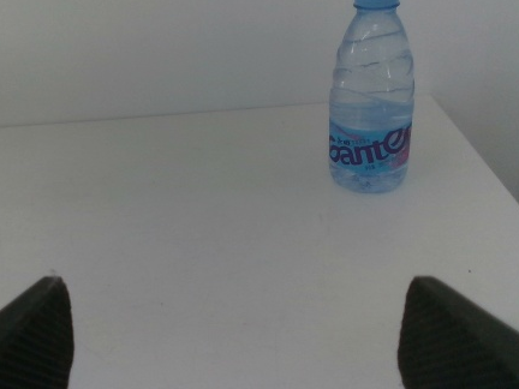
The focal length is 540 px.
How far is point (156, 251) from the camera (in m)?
0.417
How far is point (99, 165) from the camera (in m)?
0.546
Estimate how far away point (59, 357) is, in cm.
10.8
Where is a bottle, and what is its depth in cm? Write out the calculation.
Location: (371, 89)
Edges: (332, 86), (413, 86)
Apparent span = 413 − 332 = 81 px
Physical span ≈ 6.0 cm
Distance from the camera = focal length × physical span ÷ apparent span = 540 × 6.0 ÷ 81 = 40.0 cm
